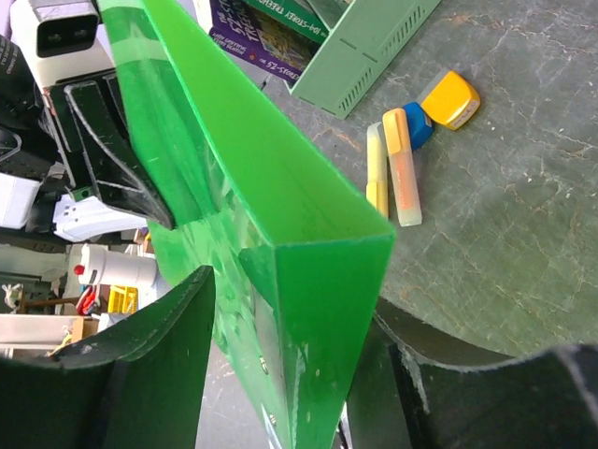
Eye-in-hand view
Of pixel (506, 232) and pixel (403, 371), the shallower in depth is pixel (403, 371).
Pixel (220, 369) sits 637 mm from the camera.
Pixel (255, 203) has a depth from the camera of 71 mm.
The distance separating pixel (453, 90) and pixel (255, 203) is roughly 366 mm.
